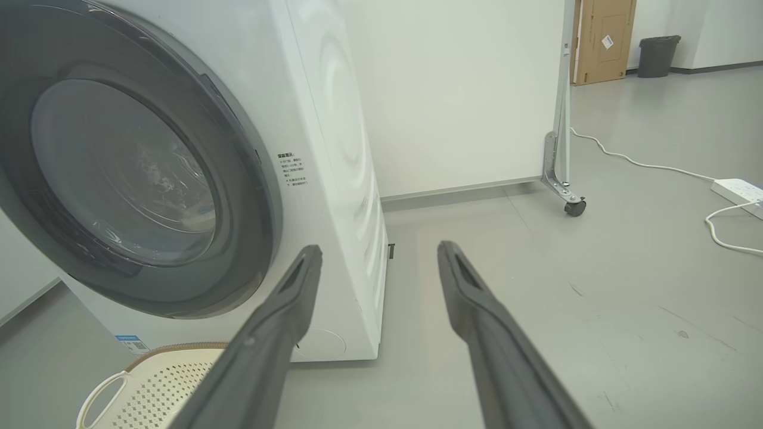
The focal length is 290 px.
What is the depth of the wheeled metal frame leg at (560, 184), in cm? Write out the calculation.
True size ≈ 26.6 cm
Endpoints: (544, 147), (574, 216)
Size in the image = √((574 − 544)² + (216 − 147)²) = 75 px
Distance from the camera = focal length × true size / size in the image = 290 × 26.6 / 75 = 102.9 cm
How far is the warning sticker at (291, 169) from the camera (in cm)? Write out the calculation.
True size ≈ 4.7 cm
Endpoints: (288, 152), (295, 186)
Size in the image = √((295 − 288)² + (186 − 152)²) = 35 px
Distance from the camera = focal length × true size / size in the image = 290 × 4.7 / 35 = 38.9 cm
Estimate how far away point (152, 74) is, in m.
0.311
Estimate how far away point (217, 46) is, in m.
0.327
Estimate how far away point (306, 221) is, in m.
0.436
